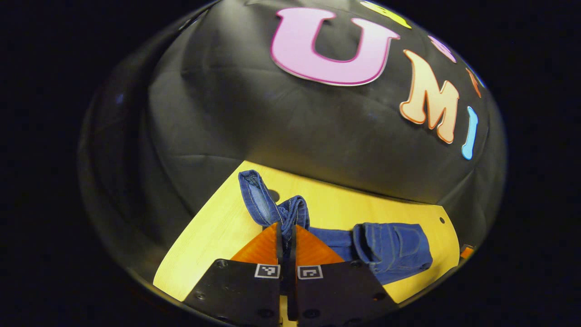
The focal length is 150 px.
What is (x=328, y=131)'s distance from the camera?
0.28 m

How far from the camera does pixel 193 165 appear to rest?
0.38m

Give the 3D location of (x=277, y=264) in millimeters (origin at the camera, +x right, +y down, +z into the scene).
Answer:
(-8, 68, 69)

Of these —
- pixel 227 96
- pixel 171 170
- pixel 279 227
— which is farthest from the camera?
pixel 171 170

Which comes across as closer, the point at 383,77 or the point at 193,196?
the point at 383,77

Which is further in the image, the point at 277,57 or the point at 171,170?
the point at 171,170

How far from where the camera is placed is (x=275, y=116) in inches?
10.93

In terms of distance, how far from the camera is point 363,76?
190mm

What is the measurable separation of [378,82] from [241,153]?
14.19 inches

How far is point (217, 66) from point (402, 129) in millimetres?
425

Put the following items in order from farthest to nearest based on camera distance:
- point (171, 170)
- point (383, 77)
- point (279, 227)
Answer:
point (171, 170), point (383, 77), point (279, 227)

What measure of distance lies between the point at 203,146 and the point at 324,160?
0.33 meters

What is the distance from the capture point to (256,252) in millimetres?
79

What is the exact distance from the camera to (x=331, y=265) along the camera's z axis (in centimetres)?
6.0

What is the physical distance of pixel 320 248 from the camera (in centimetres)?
8.6

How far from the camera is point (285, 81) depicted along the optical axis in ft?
0.74

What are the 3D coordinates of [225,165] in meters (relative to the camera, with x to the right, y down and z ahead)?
(-0.186, 0.000, 0.386)

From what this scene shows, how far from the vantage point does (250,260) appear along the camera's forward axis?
0.231 feet

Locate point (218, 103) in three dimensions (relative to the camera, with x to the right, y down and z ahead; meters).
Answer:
(-0.160, -0.157, 0.268)

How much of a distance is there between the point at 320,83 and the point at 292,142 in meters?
0.16

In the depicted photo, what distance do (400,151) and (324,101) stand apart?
22.2 centimetres

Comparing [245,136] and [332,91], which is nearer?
[332,91]

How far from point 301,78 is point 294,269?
0.29 metres
